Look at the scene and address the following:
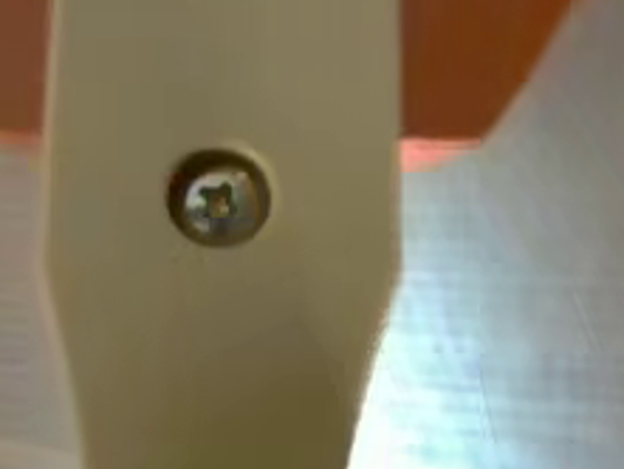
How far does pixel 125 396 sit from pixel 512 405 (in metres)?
0.12

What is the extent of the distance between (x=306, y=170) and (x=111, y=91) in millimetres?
17

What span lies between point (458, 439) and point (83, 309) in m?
0.13

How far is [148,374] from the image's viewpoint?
74 millimetres

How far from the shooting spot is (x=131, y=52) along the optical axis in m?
0.07

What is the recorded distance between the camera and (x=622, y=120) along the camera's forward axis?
0.16 m

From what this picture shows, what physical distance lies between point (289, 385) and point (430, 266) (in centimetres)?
9.3

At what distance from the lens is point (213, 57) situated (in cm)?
7.5

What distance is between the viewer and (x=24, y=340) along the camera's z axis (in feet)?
0.52

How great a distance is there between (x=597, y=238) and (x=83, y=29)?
119 millimetres

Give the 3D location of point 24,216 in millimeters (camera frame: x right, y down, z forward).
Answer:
(-48, -3, 149)

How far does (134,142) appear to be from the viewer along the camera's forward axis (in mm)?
73

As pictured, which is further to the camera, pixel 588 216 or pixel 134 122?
pixel 588 216

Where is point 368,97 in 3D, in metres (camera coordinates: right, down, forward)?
(0.004, -0.011, 0.076)

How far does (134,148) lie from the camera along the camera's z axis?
0.241ft

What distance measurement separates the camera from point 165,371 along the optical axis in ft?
0.24

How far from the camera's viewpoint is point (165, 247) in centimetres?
7.4

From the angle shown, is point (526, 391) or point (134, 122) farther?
point (526, 391)

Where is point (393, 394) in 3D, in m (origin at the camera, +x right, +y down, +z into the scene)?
(0.015, 0.030, 0.178)
